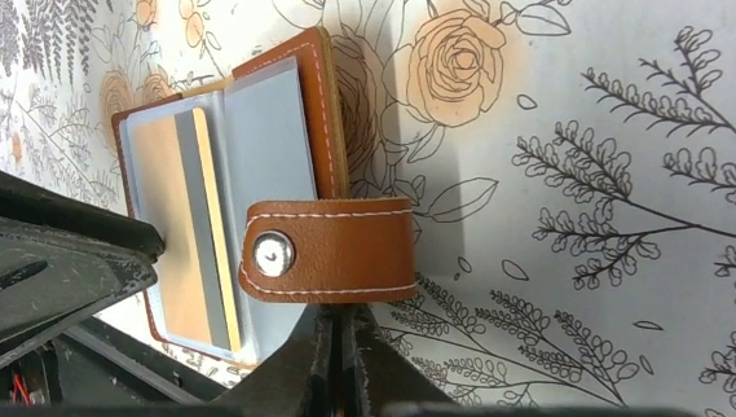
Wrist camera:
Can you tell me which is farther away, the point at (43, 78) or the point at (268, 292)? The point at (43, 78)
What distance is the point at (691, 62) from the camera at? 9.9 centimetres
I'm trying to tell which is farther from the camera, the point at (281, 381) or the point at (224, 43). The point at (224, 43)
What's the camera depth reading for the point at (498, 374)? 13.3 centimetres
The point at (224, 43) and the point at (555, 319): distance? 13.9 centimetres
